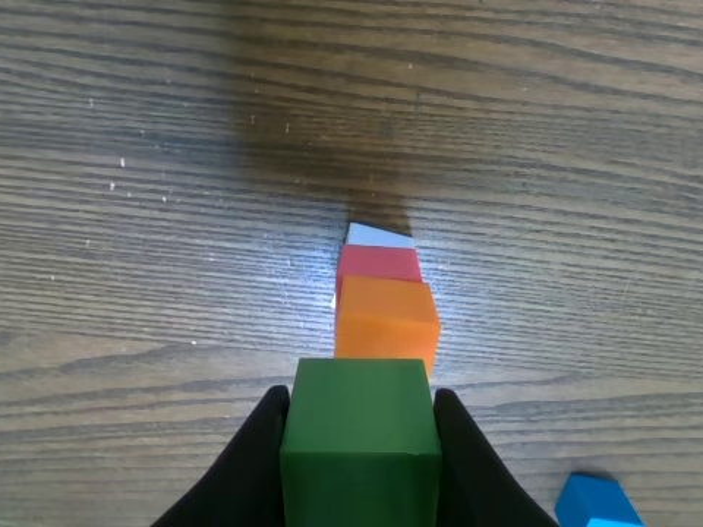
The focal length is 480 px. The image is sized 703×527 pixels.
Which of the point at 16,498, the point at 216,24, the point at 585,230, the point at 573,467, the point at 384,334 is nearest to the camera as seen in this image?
the point at 384,334

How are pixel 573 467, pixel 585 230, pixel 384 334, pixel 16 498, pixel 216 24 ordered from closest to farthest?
pixel 384 334 → pixel 216 24 → pixel 585 230 → pixel 573 467 → pixel 16 498

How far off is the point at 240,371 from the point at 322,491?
0.141 m

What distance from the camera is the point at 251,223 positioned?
0.625ft

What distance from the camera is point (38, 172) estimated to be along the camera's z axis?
0.186 metres

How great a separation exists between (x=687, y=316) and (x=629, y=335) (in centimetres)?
2.4

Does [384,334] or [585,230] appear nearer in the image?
[384,334]

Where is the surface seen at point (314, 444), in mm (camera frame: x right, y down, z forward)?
(-6, 31, 82)

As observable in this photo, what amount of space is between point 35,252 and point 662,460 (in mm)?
298

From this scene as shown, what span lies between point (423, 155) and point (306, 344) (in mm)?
94

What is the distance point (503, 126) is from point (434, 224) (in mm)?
44

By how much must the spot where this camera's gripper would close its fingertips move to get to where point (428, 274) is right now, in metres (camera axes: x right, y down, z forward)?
(0.030, -0.027, 0.096)

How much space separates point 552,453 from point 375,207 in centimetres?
14.8

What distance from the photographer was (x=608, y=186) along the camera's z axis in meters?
0.180

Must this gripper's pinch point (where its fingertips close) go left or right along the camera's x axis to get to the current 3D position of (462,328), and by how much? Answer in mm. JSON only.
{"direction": "right", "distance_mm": 46}

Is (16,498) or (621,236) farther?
(16,498)

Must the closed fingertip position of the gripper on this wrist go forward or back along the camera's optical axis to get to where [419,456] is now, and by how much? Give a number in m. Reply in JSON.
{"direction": "back", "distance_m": 0.019}

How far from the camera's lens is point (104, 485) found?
9.61 inches

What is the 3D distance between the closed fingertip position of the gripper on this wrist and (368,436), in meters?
0.016

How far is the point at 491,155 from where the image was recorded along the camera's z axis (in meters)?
0.178

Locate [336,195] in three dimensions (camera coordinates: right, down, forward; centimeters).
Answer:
(-0.6, -2.6, 18.5)

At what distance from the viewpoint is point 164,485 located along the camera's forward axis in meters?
0.243

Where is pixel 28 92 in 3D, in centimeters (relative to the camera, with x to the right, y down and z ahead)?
(-11.8, -6.2, 17.6)

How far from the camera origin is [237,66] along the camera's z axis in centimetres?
17.0

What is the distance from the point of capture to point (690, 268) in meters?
0.191

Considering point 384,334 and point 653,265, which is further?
point 653,265

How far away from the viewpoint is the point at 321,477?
0.082 metres
